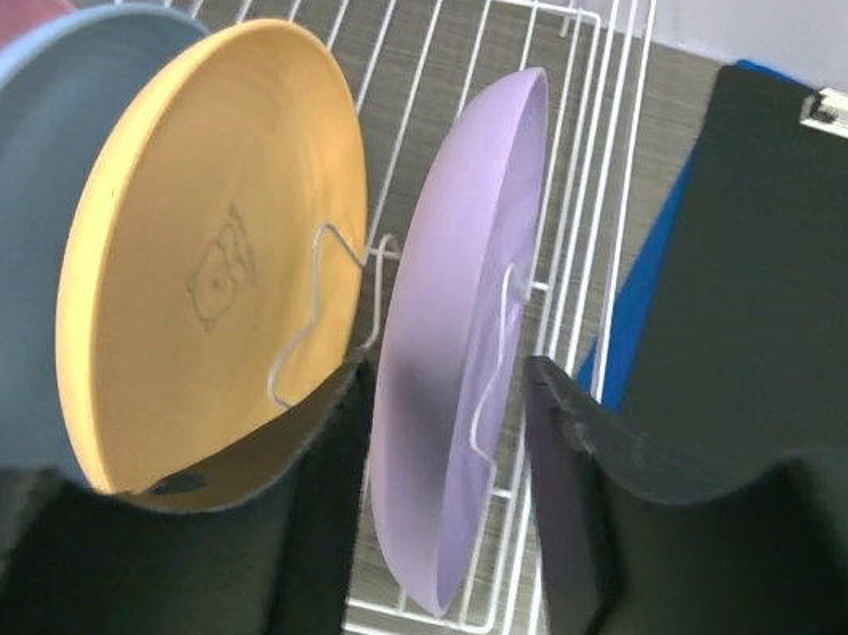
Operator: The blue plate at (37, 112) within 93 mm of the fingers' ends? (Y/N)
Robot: N
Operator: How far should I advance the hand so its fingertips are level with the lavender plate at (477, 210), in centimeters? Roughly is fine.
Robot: 3 cm
